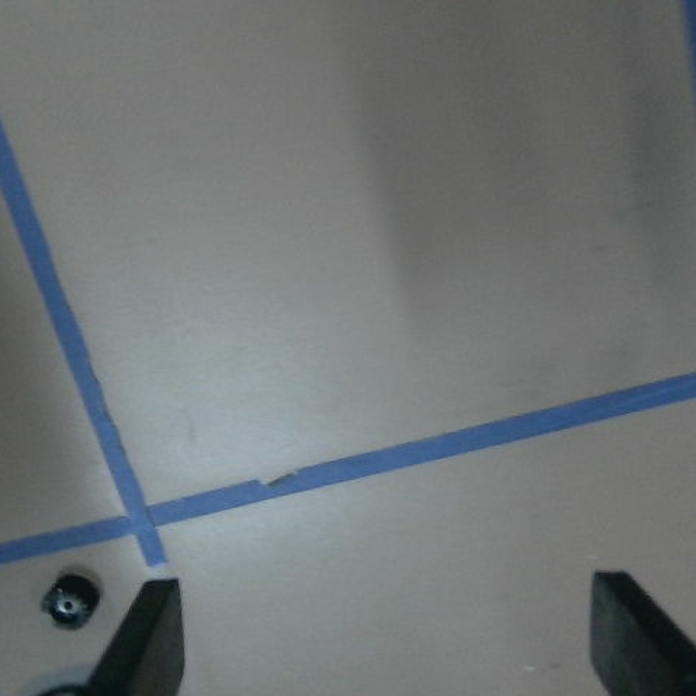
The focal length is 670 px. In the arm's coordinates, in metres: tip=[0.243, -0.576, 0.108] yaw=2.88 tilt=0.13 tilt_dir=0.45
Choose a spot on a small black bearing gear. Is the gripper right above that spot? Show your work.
Small black bearing gear: pixel (73, 598)
Where the gripper would land: (389, 440)
Error right in the image ≈ -0.139 m
Error up in the image ≈ -0.075 m
Image right, in the arm's axes = (cos(yaw), sin(yaw)) = (cos(2.88), sin(2.88)) = (-0.966, 0.259)
Image up, in the arm's axes = (-sin(yaw), cos(yaw)) = (-0.259, -0.966)
Move = error right × image right + error up × image up = -0.139 × (-0.966, 0.259) + (-0.075) × (-0.259, -0.966) = (0.154, 0.036) m
New position = tip + move = (0.243, -0.576) + (0.154, 0.036) = (0.397, -0.540) m
Length of the move = √(0.154² + 0.036²) = 0.158 m
Lined up (within 0.02 m)? 0.158 ≥ 0.02, so no
